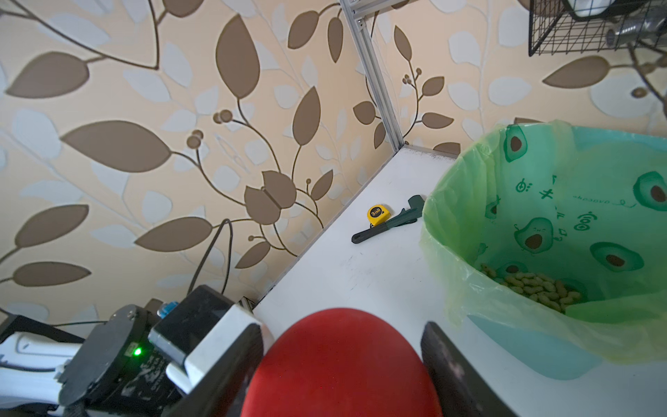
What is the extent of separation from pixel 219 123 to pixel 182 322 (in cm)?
54.1

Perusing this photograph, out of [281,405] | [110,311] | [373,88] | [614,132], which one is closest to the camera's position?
[281,405]

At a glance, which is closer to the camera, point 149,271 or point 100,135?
point 100,135

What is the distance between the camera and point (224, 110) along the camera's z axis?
0.56 meters

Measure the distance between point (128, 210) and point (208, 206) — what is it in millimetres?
156

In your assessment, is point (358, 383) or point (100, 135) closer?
point (358, 383)

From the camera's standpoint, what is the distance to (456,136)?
26.35 inches

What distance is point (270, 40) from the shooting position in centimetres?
56.5

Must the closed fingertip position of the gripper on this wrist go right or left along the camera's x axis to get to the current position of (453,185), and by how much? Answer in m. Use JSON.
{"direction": "right", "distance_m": 0.157}

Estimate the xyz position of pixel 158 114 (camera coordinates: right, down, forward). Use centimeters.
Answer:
(-38.3, -17.7, 49.3)

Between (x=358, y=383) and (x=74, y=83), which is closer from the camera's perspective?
(x=358, y=383)

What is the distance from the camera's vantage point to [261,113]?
60.4cm

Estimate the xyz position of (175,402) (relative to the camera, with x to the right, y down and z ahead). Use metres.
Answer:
(-0.134, 0.151, 0.191)

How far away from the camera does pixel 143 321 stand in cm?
17.3

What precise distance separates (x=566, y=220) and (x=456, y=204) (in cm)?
17.2

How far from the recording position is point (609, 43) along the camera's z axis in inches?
9.44

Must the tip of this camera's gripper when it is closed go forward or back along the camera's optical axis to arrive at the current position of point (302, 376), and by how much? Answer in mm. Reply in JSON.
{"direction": "back", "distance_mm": 21}

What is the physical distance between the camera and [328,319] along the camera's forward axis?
8.8 centimetres

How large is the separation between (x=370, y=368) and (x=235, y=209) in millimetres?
641

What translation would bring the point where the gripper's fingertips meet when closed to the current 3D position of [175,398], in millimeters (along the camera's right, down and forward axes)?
(-135, 97, 96)

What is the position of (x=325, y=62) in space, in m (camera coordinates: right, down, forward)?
(-0.038, -0.374, 0.657)

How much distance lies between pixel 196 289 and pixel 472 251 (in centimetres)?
42.2

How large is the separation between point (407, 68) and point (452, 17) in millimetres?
169

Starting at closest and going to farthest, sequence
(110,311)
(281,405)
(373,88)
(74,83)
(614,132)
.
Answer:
(281,405), (614,132), (74,83), (110,311), (373,88)

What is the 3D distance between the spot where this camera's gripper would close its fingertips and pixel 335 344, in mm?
15

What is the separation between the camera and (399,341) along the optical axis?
8.3 cm

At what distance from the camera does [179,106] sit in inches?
20.03
